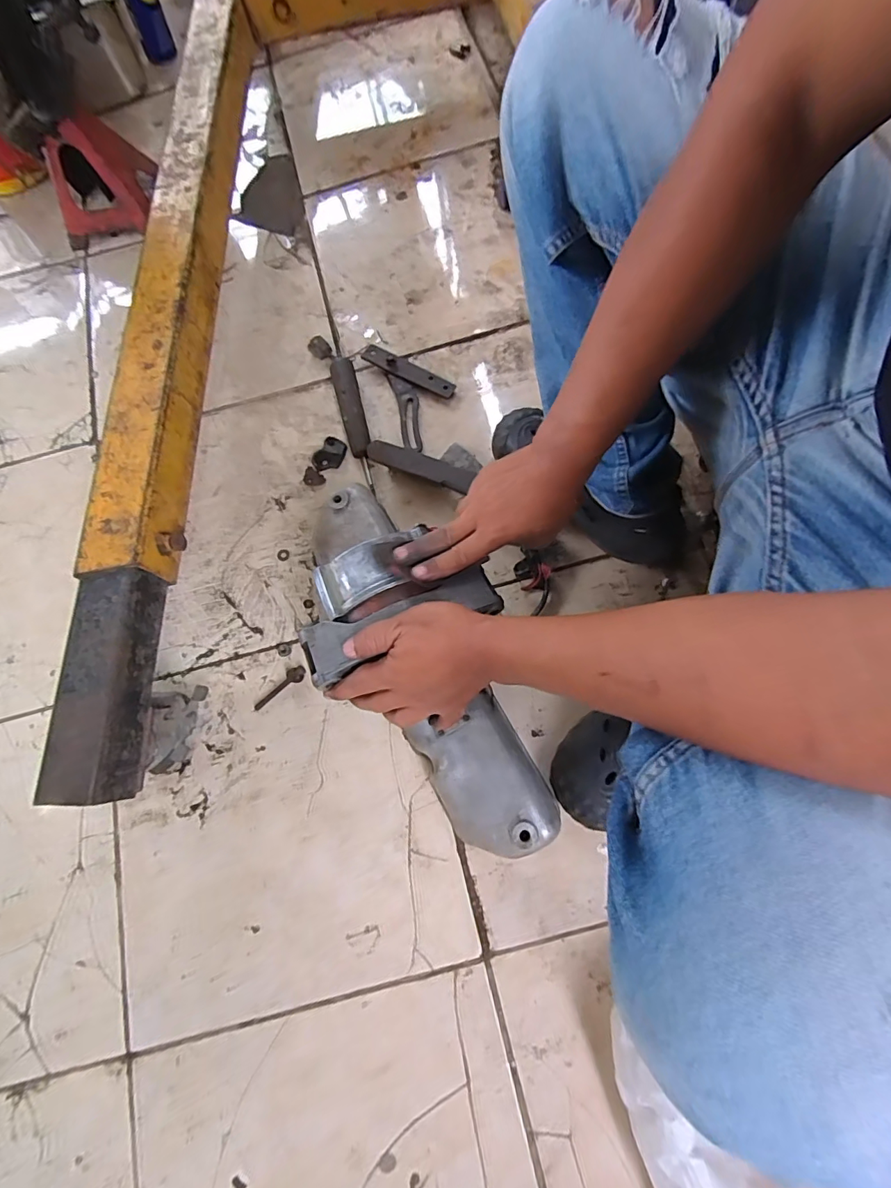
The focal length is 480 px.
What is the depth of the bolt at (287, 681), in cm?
62.8
